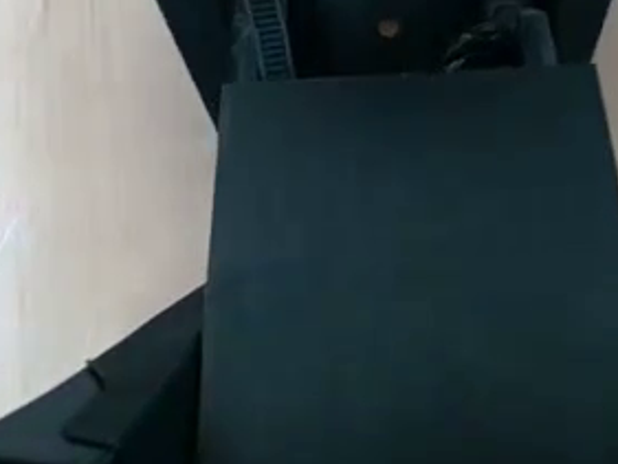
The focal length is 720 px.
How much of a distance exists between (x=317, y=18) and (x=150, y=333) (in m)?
0.062

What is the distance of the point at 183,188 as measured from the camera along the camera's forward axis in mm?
161

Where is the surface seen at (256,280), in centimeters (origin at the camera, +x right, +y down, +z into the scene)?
(-0.6, 0.5, 8.4)

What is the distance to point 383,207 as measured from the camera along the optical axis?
0.085 metres

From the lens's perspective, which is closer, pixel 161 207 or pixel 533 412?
pixel 533 412

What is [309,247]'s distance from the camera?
84mm

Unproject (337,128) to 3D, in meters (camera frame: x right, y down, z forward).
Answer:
(0.004, -0.013, 0.090)

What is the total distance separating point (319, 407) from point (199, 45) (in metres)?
0.065

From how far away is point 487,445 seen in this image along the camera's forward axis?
0.073m

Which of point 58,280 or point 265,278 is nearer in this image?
point 265,278

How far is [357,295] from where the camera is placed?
0.266 ft

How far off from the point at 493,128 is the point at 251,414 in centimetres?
4.4

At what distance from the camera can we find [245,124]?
0.092 meters

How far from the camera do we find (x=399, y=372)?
0.252 ft

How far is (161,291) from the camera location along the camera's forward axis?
0.496 ft

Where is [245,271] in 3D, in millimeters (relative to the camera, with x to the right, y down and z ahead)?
(-7, 4, 84)

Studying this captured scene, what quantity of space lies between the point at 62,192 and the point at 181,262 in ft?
0.125

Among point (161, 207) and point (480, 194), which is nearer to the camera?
point (480, 194)

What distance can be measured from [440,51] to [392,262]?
0.162ft

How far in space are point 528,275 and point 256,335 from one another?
0.031 meters

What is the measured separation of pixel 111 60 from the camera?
0.601 ft
